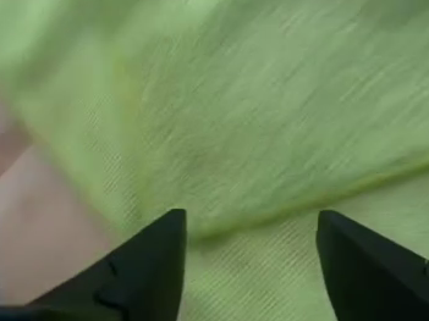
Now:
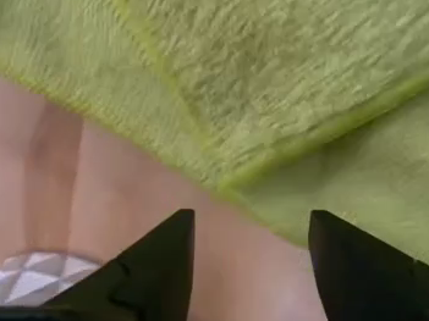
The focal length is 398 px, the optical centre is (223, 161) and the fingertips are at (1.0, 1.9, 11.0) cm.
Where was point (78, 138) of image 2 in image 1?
[17, 155]
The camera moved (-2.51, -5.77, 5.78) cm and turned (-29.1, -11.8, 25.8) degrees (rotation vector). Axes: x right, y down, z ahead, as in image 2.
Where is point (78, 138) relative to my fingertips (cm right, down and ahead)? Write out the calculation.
Same point in image 1: (17, 155)
Lens distortion: small
With the camera's turn undone = (17, 155) rotated by (29.1, 11.8, -25.8) degrees = (71, 28)
Shift in y = 28 - 138 = -110 px
Pixels from centre = 28 - 161 = -133 px
Depth = (focal length * move down - pixels from centre * move ahead) / shift = (398 * (-5.77) - (-133) * 5.78) / (-110) = (-2296.46 - (-768.74)) / (-110) = -1527.72 / (-110) = 13.9 cm
Right of the camera = (x - centre x) * depth / focal length = (78 - 223) * 13.9 / 398 = -5.1 cm
Down from the camera = (y - centre y) * depth / focal length = (138 - 161) * 13.9 / 398 = -0.8 cm
Offset = (right, down, depth) - fingertips = (-5.1, -0.8, 13.9) - (1.0, 1.9, 11.0) = (-6.1, -2.7, 2.9) cm
Between the fingers? no
